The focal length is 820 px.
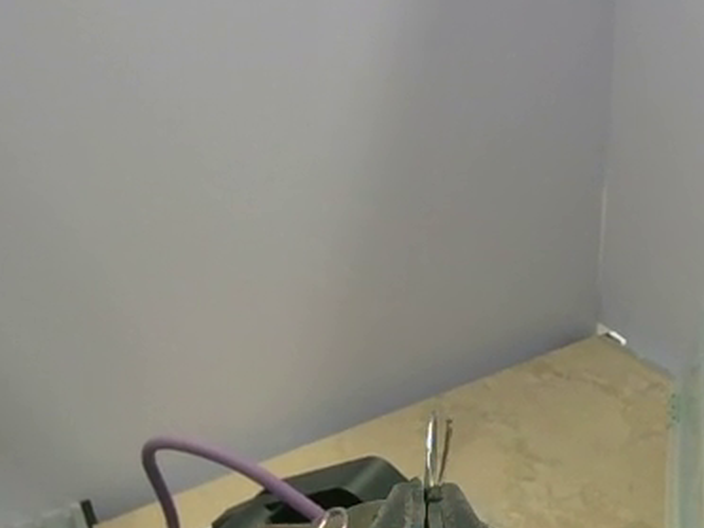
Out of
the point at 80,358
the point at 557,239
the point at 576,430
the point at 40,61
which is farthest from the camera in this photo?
the point at 557,239

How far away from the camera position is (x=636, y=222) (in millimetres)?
1077

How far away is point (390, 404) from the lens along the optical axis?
107.3 cm

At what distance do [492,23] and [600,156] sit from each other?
25.9 cm

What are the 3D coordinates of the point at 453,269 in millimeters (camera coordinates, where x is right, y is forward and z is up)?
(133, 1054, -8)

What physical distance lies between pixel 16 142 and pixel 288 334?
35.5 centimetres

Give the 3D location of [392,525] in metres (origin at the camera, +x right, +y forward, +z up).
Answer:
(0.006, 0.120, -0.039)

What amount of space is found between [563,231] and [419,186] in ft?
0.817

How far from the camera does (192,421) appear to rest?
957 millimetres

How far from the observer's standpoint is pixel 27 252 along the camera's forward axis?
822 millimetres

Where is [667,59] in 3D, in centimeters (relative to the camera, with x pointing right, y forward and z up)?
(38.0, 96.8, 24.6)

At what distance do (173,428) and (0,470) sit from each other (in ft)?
0.585

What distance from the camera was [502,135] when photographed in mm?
1021

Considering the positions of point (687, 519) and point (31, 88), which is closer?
point (687, 519)

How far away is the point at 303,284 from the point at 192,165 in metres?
0.192

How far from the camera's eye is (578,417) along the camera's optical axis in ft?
3.214

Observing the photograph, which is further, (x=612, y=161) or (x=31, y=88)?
(x=612, y=161)

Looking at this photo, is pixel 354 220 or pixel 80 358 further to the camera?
pixel 354 220

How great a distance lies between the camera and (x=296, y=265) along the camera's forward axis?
953mm

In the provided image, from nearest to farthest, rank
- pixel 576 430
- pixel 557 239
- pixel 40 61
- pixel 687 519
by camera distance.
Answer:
pixel 687 519 → pixel 40 61 → pixel 576 430 → pixel 557 239

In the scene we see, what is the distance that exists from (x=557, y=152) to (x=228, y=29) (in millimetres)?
460

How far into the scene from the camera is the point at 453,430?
98.9 centimetres

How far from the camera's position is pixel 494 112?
1.006 meters
